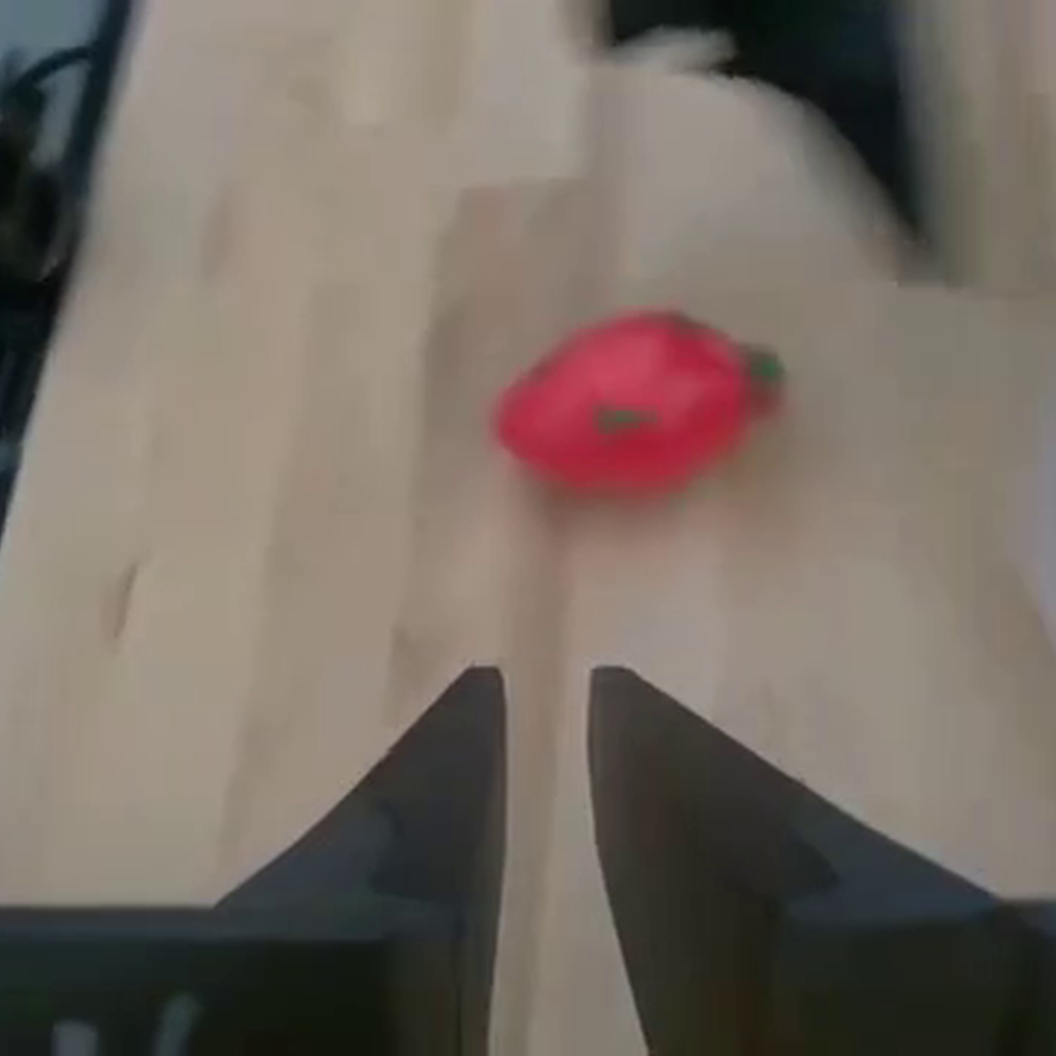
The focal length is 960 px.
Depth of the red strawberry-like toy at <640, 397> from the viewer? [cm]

25.2 centimetres

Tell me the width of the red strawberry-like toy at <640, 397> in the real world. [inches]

2.3 inches

